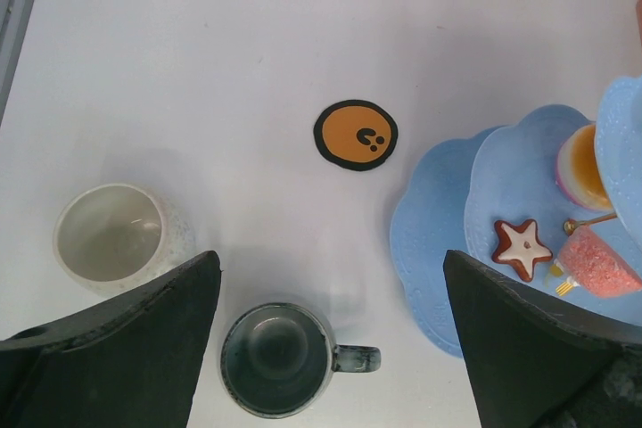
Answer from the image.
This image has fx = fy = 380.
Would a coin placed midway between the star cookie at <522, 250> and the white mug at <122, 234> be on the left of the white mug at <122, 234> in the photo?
no
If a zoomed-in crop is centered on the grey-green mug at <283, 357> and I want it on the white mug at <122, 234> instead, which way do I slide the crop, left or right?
left
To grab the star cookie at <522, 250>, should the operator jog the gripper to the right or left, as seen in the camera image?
right
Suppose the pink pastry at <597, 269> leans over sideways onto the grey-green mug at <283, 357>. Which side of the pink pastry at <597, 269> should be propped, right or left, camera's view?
left
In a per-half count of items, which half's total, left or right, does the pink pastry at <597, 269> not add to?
left
